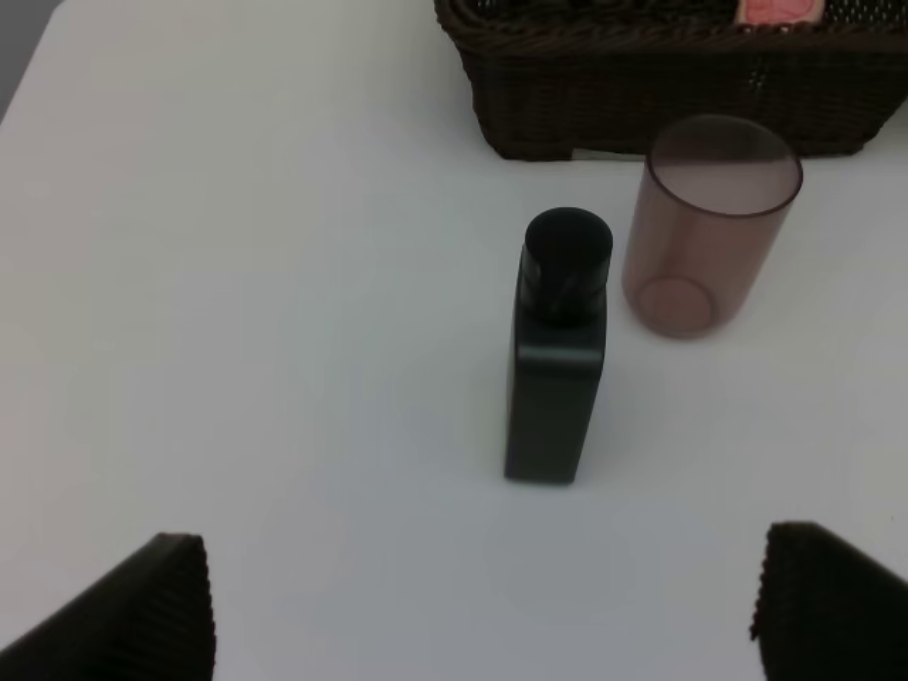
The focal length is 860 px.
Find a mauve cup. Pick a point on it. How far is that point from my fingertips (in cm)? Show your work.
Where the fingertips would meet: at (483, 554), depth ~ 12.4 cm
Mauve cup: at (720, 185), depth ~ 40.2 cm
Forward = object depth - fingertip depth = 40.2 - 12.4 = 27.8 cm
Right of the fingertips ~ 11.7 cm
Down from the fingertips ~ -10.4 cm
Distance = sqrt(forward**2 + right**2 + down**2) = sqrt(27.8**2 + 11.7**2 + (-10.4)**2) = 31.9 cm
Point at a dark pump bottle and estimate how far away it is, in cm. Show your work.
Position in the image: (559, 304)
Edge pixels: (512, 342), (604, 349)
Size in the image = sqrt((604 - 512)**2 + (349 - 342)**2) = 92 px
Actual size ~ 3.4 cm
Distance = focal length * actual size / size in the image = 860 * 3.4 / 92 = 31.8 cm
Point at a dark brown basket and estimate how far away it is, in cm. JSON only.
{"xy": [569, 74], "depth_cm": 44.5}
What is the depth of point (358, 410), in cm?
40.7
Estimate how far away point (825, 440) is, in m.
0.401
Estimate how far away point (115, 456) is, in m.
0.391
